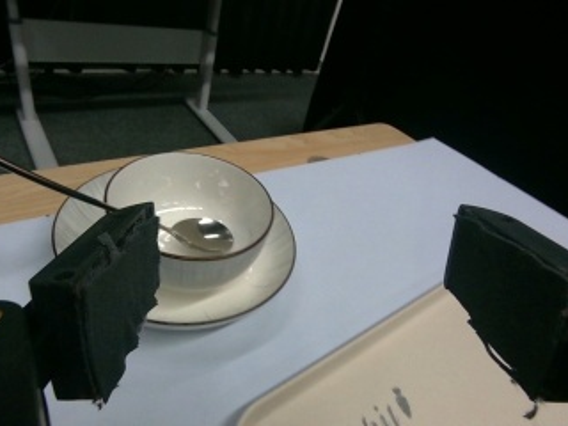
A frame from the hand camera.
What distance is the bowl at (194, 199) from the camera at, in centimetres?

30 centimetres

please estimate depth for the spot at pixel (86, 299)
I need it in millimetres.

62 millimetres

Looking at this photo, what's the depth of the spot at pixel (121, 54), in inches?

61 inches

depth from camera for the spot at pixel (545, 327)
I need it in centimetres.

7 centimetres

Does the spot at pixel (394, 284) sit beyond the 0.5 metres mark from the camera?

Nope

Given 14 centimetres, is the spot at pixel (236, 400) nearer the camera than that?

Nope

